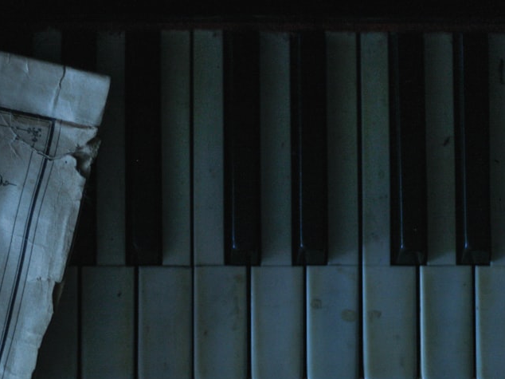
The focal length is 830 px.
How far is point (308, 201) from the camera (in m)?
0.337
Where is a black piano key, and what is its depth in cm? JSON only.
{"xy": [86, 221], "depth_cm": 34.2}
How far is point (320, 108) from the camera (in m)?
0.338
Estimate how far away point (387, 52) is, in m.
0.343
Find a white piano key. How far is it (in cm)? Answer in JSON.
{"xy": [276, 234], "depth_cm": 34.1}
